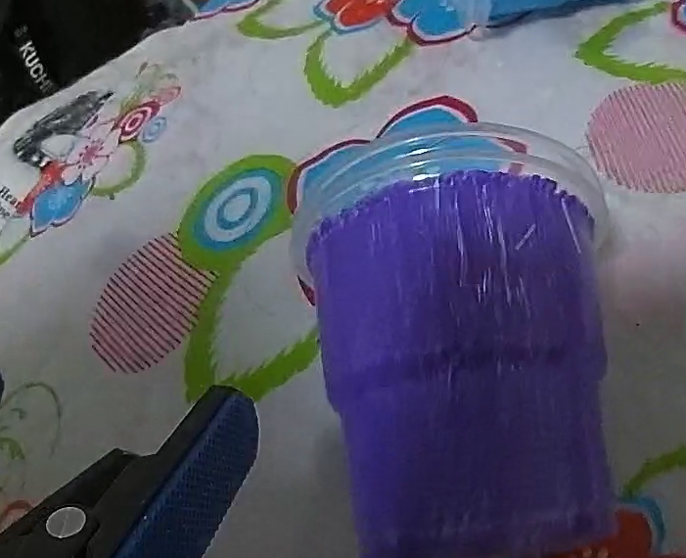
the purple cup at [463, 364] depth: 103 millimeters
